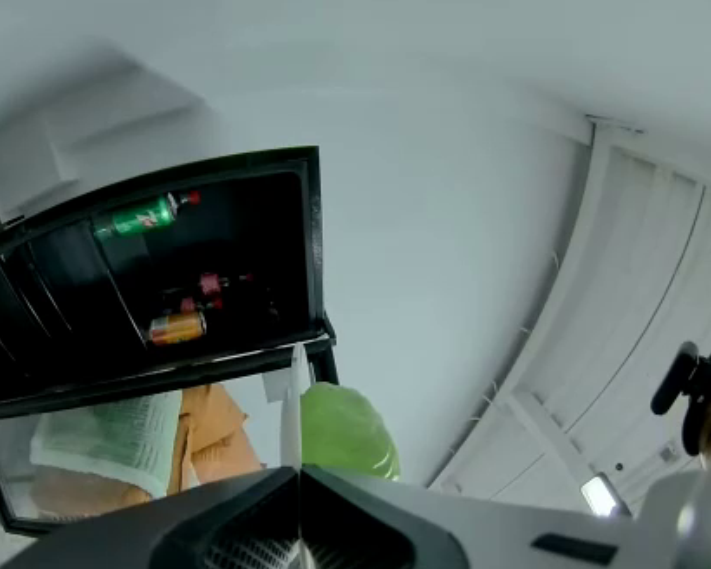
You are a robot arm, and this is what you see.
Estimate the distance between the camera and the spot at (x=170, y=549). Give it in millimetres.
Answer: Approx. 28 millimeters
What depth would a depth sensor at the camera report for the spot at (x=425, y=547) (millimetres)?
Answer: Approx. 41 millimeters
Taking depth into account, what's the distance between the spot at (x=170, y=549) and the spot at (x=257, y=493) (millimetres)?
Answer: Approx. 36 millimeters
